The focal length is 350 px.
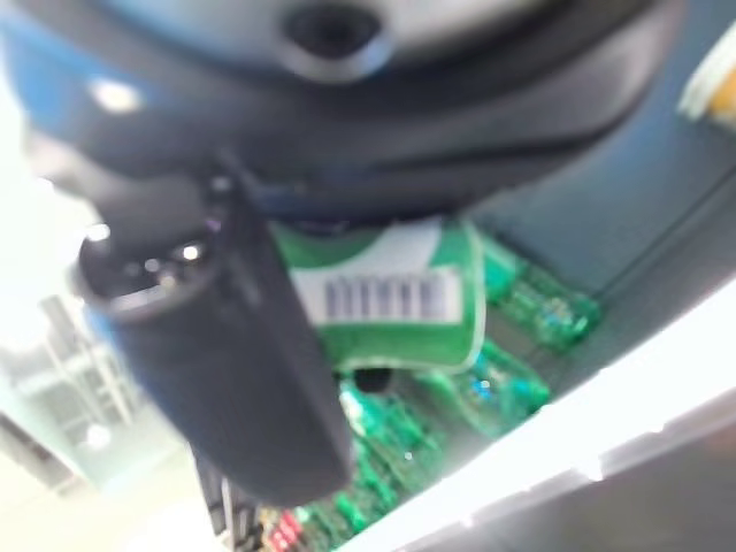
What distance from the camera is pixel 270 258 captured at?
0.060 meters

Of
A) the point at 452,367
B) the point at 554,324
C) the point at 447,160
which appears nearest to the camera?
the point at 447,160

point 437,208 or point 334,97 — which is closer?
point 334,97

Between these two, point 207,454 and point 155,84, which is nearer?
point 155,84

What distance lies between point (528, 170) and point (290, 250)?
0.054m

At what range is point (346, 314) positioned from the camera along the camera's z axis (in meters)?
0.086

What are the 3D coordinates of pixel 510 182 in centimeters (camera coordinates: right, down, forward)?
(2.9, -2.2, 7.2)

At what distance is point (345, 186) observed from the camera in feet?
0.217

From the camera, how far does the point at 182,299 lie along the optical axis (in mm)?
51

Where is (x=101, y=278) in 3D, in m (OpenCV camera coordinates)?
(-0.046, -0.002, 0.061)

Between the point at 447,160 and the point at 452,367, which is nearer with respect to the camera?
the point at 447,160

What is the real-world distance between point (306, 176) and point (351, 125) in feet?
0.043

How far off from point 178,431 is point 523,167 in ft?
0.273

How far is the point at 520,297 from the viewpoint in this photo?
13.58 inches

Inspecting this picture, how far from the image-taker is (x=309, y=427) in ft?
0.230

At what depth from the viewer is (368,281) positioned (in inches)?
3.36

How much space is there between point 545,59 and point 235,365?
0.213ft

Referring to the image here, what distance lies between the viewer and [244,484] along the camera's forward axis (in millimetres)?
75

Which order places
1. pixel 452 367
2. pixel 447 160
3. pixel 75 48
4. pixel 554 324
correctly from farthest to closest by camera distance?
pixel 554 324
pixel 452 367
pixel 447 160
pixel 75 48

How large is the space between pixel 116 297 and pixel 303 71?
4.6 cm

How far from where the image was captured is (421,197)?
0.245 feet

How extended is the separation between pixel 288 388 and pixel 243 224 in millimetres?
31

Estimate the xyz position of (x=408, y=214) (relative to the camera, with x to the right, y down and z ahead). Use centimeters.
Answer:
(1.0, -1.7, 8.2)
